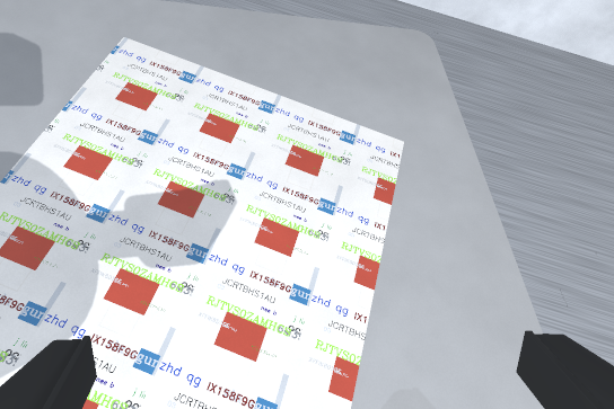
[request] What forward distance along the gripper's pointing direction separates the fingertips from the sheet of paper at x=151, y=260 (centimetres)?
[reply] 12.2 cm forward.
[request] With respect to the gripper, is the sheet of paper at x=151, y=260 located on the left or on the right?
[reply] I'd say left.
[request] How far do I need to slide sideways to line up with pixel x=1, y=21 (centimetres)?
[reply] 18.6 cm to the left, approximately.
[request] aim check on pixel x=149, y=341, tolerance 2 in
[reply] No
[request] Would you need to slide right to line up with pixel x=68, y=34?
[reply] No
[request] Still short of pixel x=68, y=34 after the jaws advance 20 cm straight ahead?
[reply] Yes
